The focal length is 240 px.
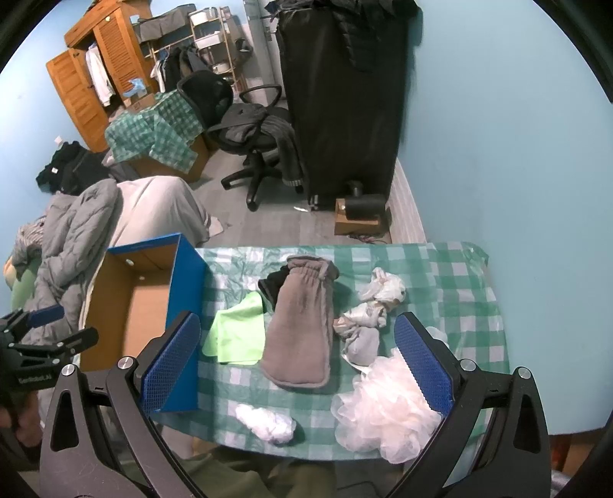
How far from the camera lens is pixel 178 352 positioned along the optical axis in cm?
8.4

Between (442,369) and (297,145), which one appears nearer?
(442,369)

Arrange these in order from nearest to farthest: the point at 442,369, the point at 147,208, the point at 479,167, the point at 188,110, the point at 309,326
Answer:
the point at 442,369
the point at 309,326
the point at 479,167
the point at 147,208
the point at 188,110

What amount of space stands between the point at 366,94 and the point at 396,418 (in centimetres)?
99.7

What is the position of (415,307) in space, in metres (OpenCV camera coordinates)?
(0.207, 0.104, 0.371)

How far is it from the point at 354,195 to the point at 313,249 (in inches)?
33.38

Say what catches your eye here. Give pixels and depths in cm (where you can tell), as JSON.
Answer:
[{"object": "white mesh pouf", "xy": [383, 414]}, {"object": "light green cloth", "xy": [238, 333], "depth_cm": 38.5}, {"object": "grey mitten", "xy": [302, 330], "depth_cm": 33.9}, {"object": "small white wad", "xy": [268, 421], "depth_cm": 26.9}, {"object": "black sock", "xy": [271, 287], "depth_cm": 38.6}, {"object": "green-checked table", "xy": [460, 276], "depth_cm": 38.4}]

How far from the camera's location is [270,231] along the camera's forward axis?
1.41m

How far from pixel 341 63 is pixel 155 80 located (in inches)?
73.24

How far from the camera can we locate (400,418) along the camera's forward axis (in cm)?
18.9

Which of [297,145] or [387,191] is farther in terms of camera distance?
[387,191]

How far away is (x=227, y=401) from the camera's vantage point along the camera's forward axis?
1.063 feet

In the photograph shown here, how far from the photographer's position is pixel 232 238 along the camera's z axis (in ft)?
4.63

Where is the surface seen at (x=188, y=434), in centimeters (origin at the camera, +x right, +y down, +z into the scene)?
(-19.5, 33.1, 28.8)

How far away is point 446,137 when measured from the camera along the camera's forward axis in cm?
51.4

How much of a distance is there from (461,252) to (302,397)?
413 millimetres

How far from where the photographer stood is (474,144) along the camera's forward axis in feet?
1.26

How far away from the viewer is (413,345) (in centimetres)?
8.7
